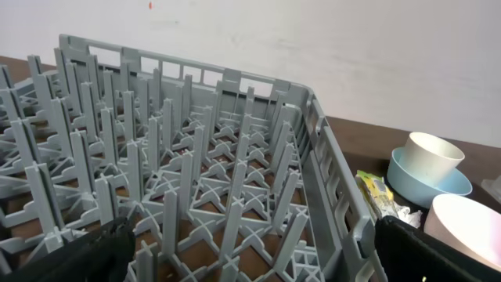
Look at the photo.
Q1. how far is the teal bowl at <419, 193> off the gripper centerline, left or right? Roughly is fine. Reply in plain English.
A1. Close to 10 inches to the right.

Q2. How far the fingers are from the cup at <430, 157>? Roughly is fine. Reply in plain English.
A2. Estimated at 15 inches.

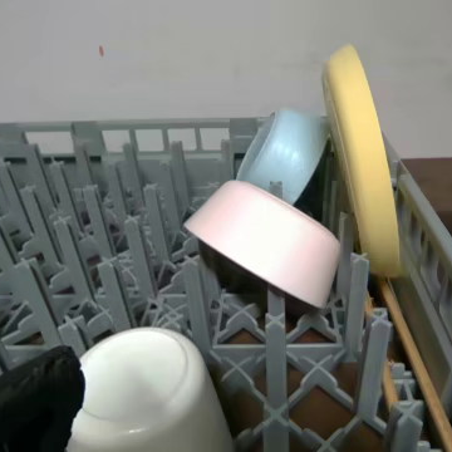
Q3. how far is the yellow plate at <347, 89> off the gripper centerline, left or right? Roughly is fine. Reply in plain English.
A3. Close to 2 inches to the right.

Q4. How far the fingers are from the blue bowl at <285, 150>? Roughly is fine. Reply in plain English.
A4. Estimated at 12 inches.

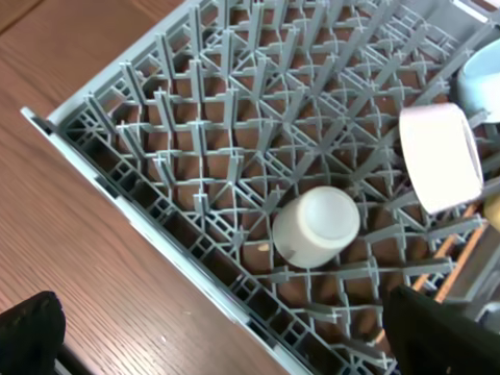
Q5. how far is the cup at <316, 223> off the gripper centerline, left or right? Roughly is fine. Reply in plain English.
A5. Close to 3 inches to the right.

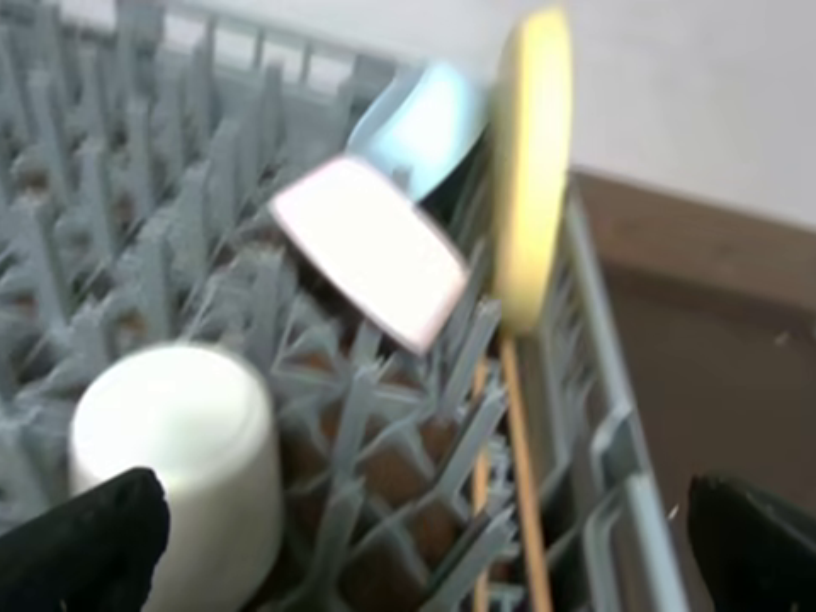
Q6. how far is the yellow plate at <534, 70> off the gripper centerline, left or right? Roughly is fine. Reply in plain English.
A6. Close to 2 inches to the right.

